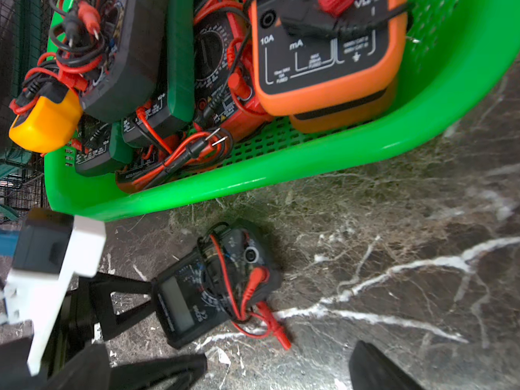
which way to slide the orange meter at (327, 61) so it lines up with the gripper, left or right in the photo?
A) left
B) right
A
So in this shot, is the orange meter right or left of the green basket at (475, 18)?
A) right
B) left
B
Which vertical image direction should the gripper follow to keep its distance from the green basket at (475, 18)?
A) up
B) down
B
